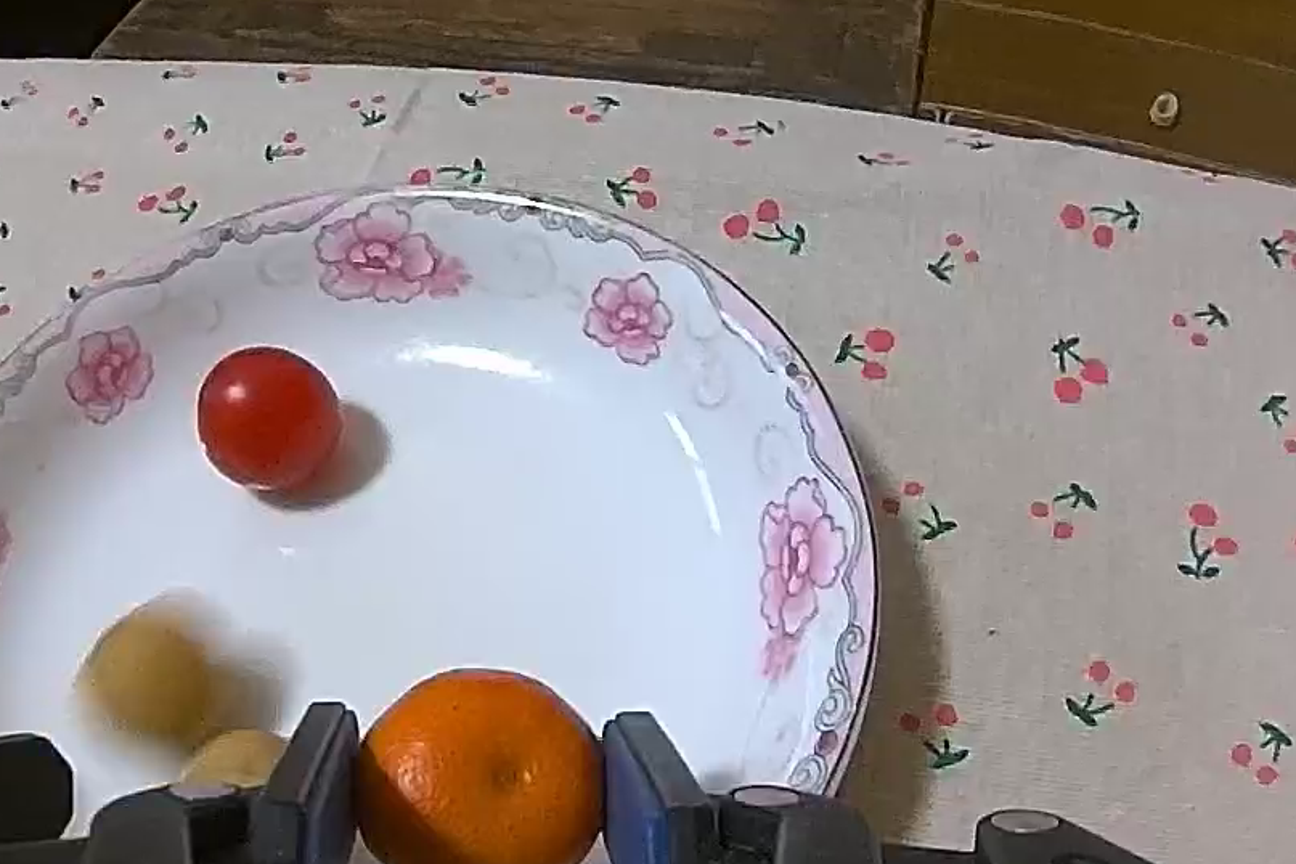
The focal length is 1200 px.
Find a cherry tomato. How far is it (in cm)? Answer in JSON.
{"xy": [262, 411], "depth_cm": 23.2}
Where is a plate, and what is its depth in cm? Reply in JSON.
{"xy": [601, 484], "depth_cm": 23.1}
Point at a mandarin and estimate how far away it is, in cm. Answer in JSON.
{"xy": [476, 774], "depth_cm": 13.4}
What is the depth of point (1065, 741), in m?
0.191
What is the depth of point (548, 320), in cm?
24.8
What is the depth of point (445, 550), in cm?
23.2
